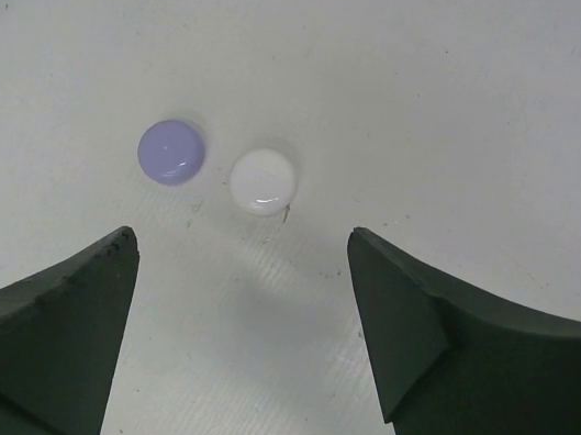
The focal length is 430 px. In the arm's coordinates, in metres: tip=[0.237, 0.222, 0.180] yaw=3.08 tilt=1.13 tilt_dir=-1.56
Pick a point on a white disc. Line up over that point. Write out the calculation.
White disc: at (264, 178)
Going straight down, the gripper lands at: (277, 265)
Gap right in the picture: about -0.008 m
Gap up in the picture: about 0.061 m
Picture right, in the arm's axes = (cos(yaw), sin(yaw)) = (cos(3.08), sin(3.08)) = (-0.998, 0.062)
Picture up, in the arm's axes = (-sin(yaw), cos(yaw)) = (-0.062, -0.998)
Move = gap right * picture right + gap up * picture up = -0.008 * (-0.998, 0.062) + 0.061 * (-0.062, -0.998) = (0.004, -0.061) m
New position = tip + move = (0.237, 0.222) + (0.004, -0.061) = (0.241, 0.161) m
Distance to move = sqrt(0.004^2 + (-0.061)^2) = 0.061 m
Lined up to begin with (within 0.02 m)? 0.061 >= 0.02, so no
